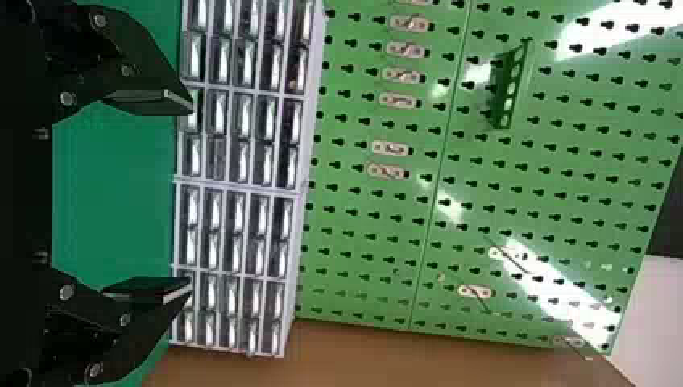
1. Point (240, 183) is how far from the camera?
It's 63.6 centimetres away.
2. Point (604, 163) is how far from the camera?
It's 76.5 centimetres away.
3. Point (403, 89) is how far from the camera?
It's 74.6 centimetres away.
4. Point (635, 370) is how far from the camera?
It's 99.8 centimetres away.
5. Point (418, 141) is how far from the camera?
It's 76.6 centimetres away.
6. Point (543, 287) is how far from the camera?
It's 83.3 centimetres away.
